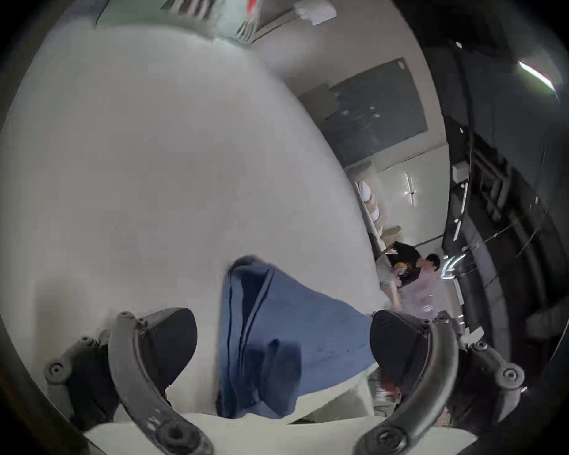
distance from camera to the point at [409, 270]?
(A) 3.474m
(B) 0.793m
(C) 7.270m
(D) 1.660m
(D)
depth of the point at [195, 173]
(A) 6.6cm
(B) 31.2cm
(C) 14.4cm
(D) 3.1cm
(C)
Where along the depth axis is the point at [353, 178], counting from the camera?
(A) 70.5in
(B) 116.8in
(B)
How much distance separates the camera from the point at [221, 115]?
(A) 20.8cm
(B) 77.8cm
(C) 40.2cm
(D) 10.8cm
(A)
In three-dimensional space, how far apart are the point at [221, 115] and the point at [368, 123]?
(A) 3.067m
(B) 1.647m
(A)
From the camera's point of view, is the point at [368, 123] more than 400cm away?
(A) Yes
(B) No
(B)
